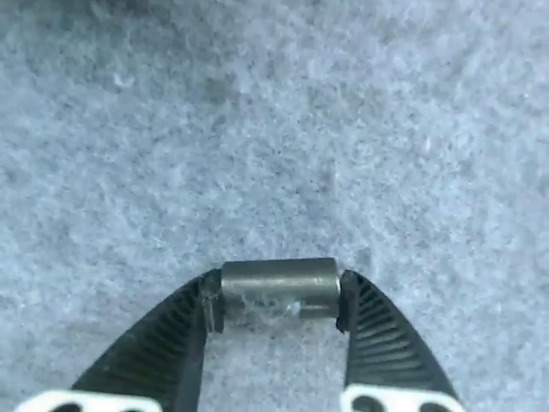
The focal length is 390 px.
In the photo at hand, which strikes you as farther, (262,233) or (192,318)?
(262,233)

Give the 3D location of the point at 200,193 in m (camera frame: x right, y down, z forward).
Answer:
(-0.025, -0.004, 0.120)

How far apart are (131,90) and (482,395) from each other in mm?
152

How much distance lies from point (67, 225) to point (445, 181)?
0.387ft

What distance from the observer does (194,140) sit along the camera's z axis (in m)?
0.117

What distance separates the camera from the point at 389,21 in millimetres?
113

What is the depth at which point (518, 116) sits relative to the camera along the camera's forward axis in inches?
4.67

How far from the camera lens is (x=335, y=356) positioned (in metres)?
0.129

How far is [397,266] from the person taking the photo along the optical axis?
0.125 metres

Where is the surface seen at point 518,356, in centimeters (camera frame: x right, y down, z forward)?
(8.1, 5.2, 13.2)

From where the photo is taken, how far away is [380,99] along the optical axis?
11.7cm

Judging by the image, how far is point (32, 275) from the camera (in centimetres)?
12.2

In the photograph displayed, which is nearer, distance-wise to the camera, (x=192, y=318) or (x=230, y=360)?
(x=192, y=318)

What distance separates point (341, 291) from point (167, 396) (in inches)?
2.08

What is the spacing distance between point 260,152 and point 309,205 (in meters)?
0.022

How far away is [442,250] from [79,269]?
0.115 metres

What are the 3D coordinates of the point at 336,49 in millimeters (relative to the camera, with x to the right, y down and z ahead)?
(16, -46, 114)

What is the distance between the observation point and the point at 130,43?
0.368ft

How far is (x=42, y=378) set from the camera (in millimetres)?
128
